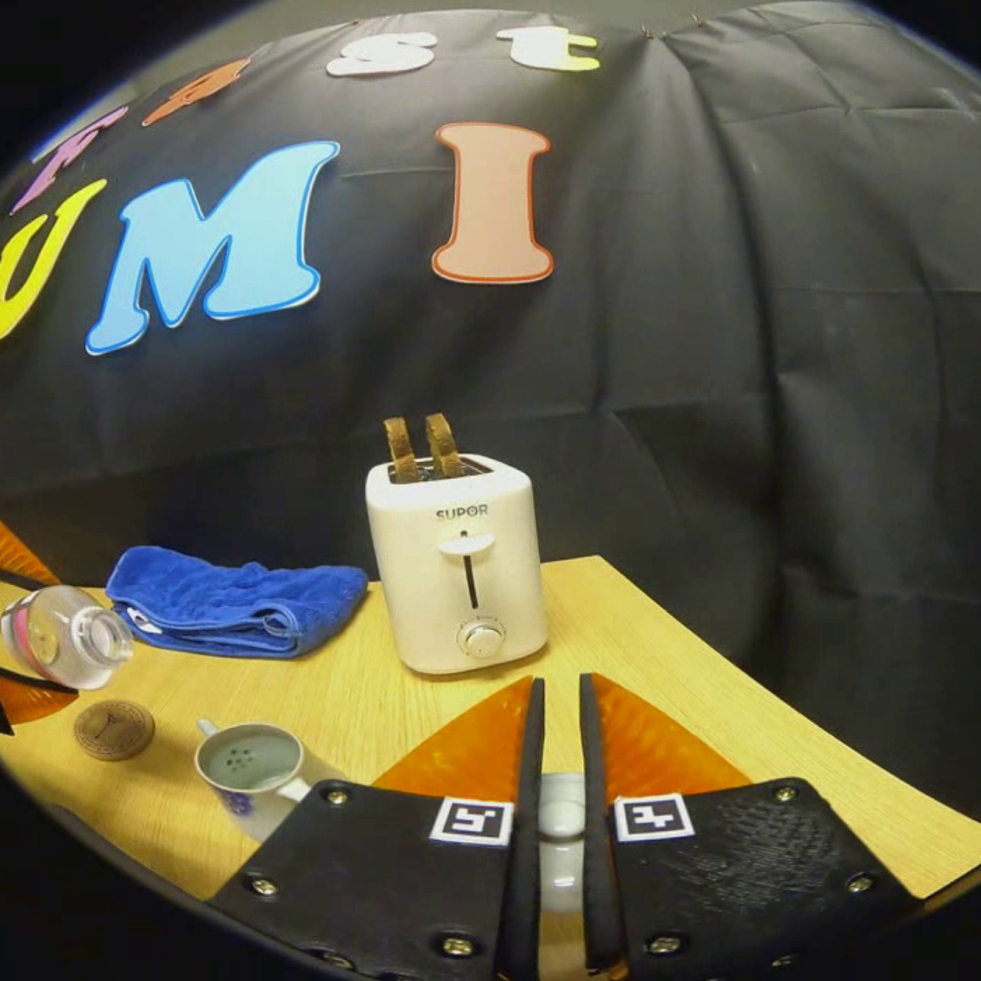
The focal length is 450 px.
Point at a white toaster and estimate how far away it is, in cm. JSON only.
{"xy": [451, 524], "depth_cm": 29.8}
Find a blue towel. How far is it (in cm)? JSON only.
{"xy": [202, 608], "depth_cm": 35.0}
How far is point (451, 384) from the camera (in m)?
0.523
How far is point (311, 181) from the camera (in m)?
0.375
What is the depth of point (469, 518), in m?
0.301
